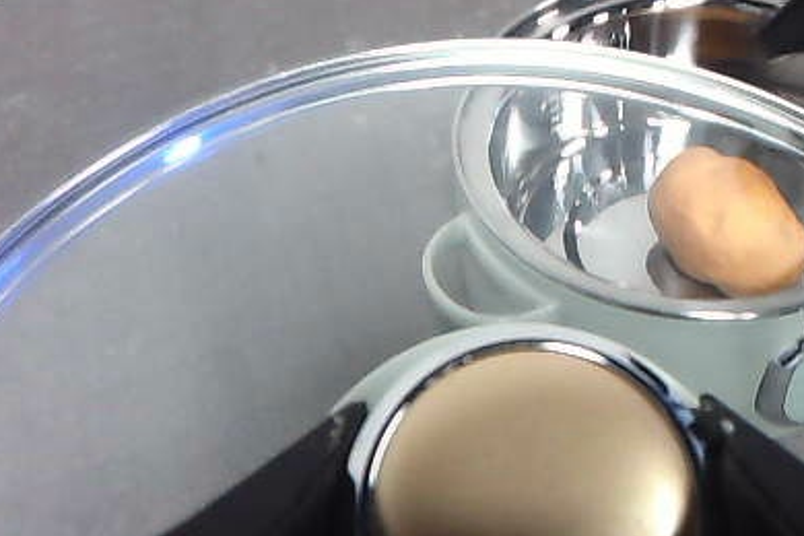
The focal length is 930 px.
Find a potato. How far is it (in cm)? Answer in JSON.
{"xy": [728, 227], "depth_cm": 42.9}
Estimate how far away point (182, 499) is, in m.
0.473
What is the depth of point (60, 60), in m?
0.725
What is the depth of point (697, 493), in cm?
10.7
